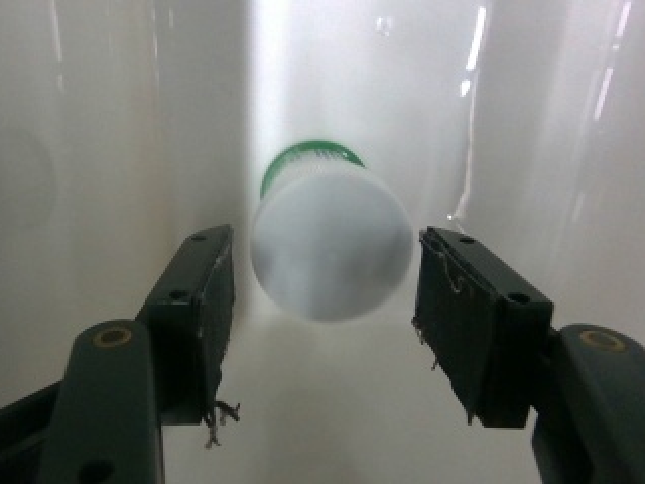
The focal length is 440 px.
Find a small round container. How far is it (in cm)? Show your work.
Location: (333, 236)
Edge pixels: (266, 292), (377, 181)
Size in pixels = sqrt((377 - 266)^2 + (292 - 181)^2) = 157 px
Physical size ≈ 3.9 cm
Depth = focal length * physical size / size in pixels = 440 * 3.9 / 157 = 10.9 cm
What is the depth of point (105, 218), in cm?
16.0
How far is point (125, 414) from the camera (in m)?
0.05
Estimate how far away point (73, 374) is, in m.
0.06
